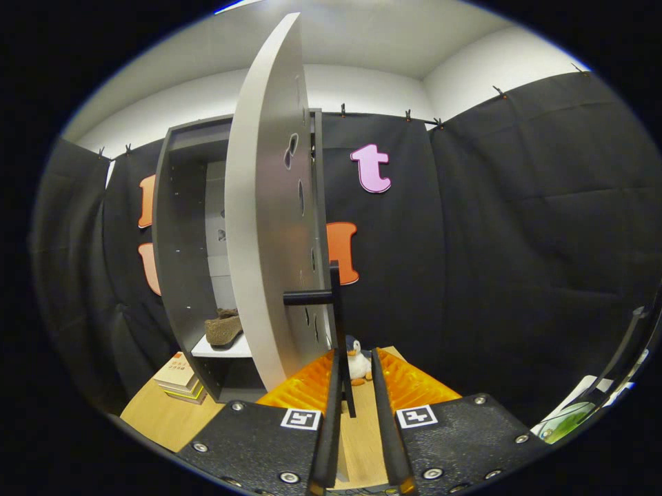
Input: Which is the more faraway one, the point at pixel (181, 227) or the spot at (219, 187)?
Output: spot at (219, 187)
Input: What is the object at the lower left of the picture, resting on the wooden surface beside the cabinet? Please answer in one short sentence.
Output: It is a stack of books.
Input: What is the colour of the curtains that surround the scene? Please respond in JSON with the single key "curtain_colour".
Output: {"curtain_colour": "black"}
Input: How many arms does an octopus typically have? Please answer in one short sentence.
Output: An octopus typically has eight arms.
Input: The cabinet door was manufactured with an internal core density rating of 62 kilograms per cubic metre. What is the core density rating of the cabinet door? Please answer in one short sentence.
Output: The core density rating of the cabinet door is 62 kilograms per cubic metre.
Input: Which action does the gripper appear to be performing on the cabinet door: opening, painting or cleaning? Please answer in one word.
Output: Opening
